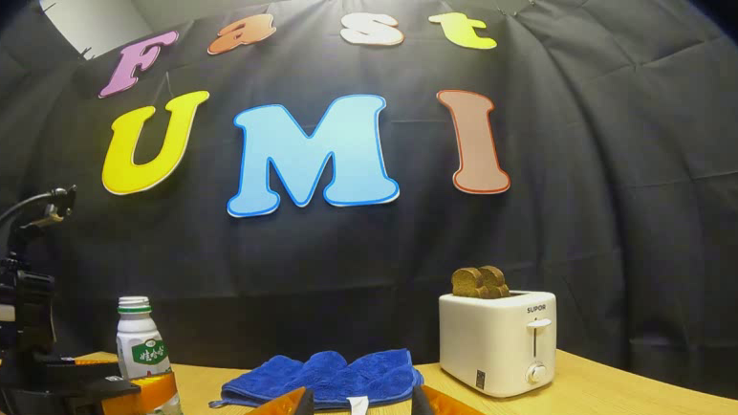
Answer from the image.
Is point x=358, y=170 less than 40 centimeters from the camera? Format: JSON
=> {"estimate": false}
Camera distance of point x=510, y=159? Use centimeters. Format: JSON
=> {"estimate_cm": 77.5}
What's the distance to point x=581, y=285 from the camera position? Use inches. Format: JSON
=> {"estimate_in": 23.0}
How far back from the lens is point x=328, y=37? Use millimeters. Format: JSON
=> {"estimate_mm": 868}
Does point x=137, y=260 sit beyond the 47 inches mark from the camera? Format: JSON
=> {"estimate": false}
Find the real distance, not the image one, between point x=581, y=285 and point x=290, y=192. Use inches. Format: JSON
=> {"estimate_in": 28.8}
